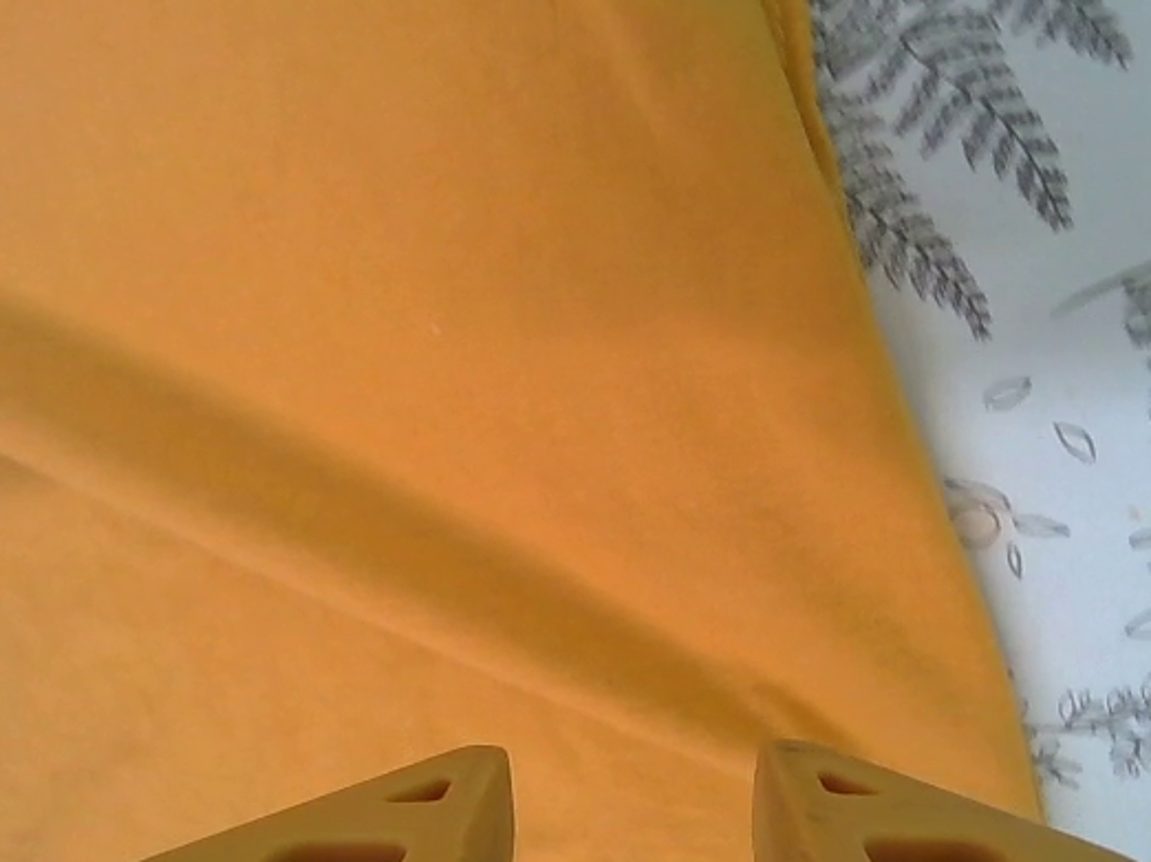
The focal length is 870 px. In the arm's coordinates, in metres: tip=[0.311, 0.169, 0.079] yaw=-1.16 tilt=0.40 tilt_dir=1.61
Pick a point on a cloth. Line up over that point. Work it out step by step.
Cloth: pixel (409, 384)
Spot straight below the gripper: (768, 562)
Gap right in the image ≈ -0.070 m
Gap up in the image ≈ 0.026 m
Image right, in the arm's axes = (cos(yaw), sin(yaw)) = (cos(-1.16), sin(-1.16)) = (0.399, -0.917)
Image up, in the arm's axes = (-sin(yaw), cos(yaw)) = (0.917, 0.399)
Move = gap right × image right + gap up × image up = -0.070 × (0.399, -0.917) + 0.026 × (0.917, 0.399) = (-0.004, 0.075) m
Goal = tip + move = (0.311, 0.169) + (-0.004, 0.075) = (0.307, 0.244) m
Distance to move = √((-0.004)² + 0.075²) = 0.075 m
Lined up before moving (within 0.02 m)? 0.075 ≥ 0.02, so no
